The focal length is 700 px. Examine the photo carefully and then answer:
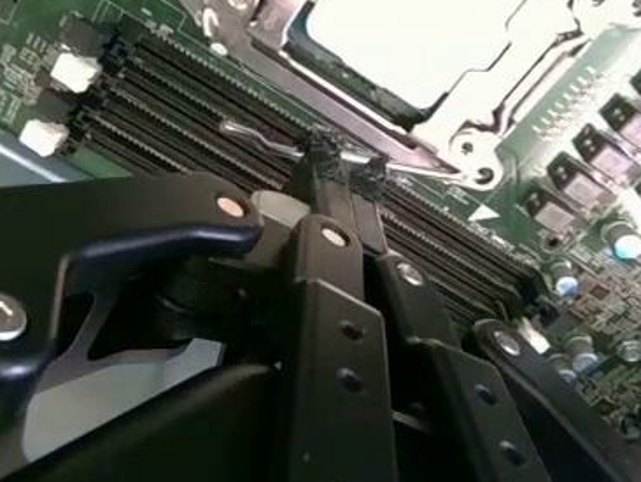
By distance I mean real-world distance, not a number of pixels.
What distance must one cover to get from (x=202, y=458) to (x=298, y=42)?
0.12 meters

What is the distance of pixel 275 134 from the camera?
0.609 ft

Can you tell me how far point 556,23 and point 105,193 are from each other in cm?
11.9

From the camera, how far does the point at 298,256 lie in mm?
109

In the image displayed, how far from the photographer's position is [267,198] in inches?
5.22

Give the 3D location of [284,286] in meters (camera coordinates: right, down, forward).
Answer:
(-0.006, 0.007, 0.106)

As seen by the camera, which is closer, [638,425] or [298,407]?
[298,407]

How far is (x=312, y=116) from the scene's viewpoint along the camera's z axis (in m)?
0.18

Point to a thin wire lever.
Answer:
[247, 132]

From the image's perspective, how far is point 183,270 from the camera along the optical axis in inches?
4.13

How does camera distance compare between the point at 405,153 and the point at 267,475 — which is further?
the point at 405,153

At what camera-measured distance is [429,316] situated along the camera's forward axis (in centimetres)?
11.4

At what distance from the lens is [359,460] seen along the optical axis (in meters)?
0.07

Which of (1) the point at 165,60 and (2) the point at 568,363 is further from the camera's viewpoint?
(2) the point at 568,363

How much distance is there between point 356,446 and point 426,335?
0.04 m

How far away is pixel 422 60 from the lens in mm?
169

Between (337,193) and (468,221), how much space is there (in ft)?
0.24

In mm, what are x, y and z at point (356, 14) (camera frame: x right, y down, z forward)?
(8, -53, 163)
